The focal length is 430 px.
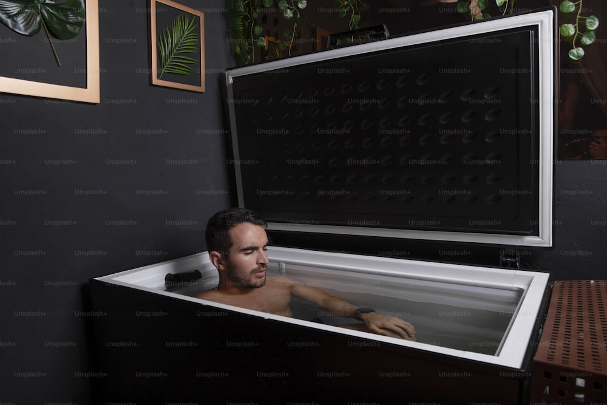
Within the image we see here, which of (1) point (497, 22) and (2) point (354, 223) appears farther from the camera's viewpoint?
(2) point (354, 223)

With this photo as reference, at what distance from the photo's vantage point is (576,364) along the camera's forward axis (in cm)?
78

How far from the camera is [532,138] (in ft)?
4.53

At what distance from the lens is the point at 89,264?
1659mm

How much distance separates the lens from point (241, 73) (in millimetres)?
2021

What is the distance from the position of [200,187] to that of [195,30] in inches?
29.3

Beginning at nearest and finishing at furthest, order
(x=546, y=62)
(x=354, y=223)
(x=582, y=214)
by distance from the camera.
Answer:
(x=546, y=62)
(x=582, y=214)
(x=354, y=223)

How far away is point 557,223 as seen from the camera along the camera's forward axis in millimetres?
1602

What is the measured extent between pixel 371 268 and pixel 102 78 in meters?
1.28

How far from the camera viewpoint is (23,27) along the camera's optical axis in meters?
1.42

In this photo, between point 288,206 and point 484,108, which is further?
point 288,206

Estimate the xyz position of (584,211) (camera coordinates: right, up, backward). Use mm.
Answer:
(1009, -30, -1555)

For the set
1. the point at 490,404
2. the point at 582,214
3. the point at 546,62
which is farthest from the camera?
the point at 582,214

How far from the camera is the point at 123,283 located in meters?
1.49

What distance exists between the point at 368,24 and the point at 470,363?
149 centimetres

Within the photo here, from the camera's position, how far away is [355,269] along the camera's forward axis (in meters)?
1.76

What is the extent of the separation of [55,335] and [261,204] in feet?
3.27

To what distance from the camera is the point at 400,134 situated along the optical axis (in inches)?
64.8

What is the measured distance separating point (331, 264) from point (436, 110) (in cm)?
75

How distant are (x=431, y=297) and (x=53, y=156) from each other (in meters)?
1.45

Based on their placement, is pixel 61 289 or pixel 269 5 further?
pixel 269 5

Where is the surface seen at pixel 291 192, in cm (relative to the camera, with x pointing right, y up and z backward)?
(-6, 4, -199)

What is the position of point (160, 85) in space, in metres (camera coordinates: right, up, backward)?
(-0.62, 0.51, -1.88)
